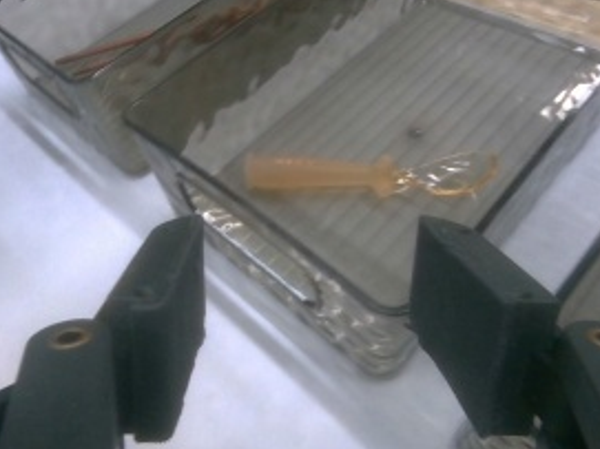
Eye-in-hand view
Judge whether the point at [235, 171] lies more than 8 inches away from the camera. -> Yes
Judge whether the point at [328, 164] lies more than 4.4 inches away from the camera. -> Yes
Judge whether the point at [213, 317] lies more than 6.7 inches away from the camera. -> Yes
